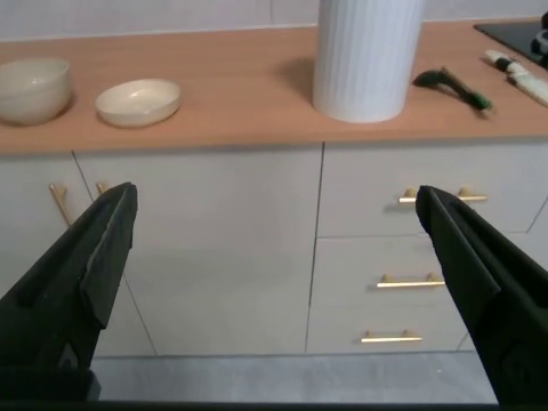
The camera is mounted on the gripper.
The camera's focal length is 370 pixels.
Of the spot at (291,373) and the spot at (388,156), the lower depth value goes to the spot at (388,156).
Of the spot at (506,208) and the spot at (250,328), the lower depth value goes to the spot at (506,208).
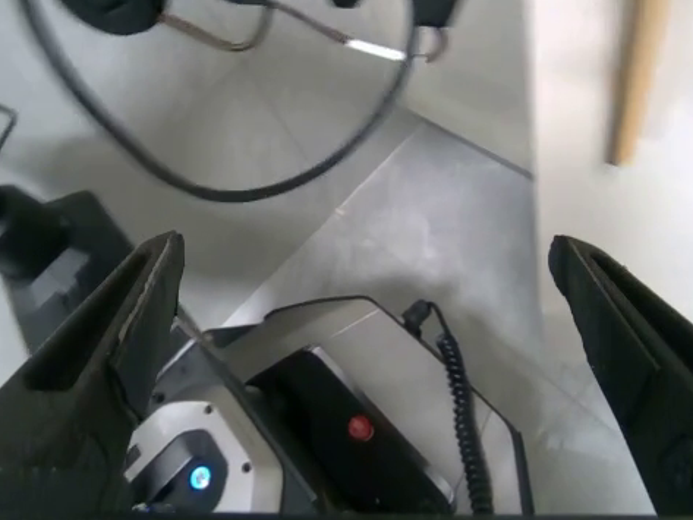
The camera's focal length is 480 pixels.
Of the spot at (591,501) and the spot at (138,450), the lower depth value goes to the spot at (138,450).
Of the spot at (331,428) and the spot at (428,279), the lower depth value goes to the spot at (331,428).
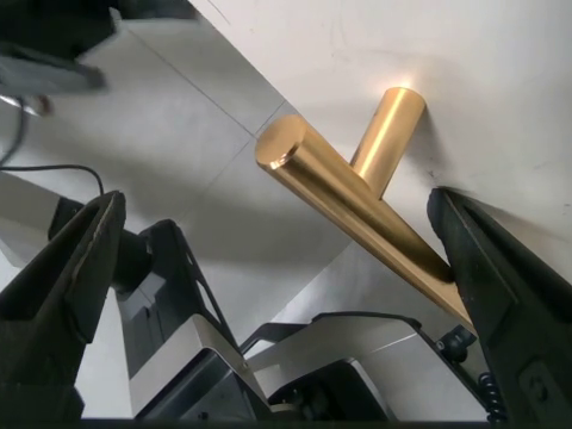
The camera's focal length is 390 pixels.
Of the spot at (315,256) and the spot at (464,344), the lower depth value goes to the spot at (464,344).
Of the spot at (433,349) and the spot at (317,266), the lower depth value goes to the spot at (433,349).
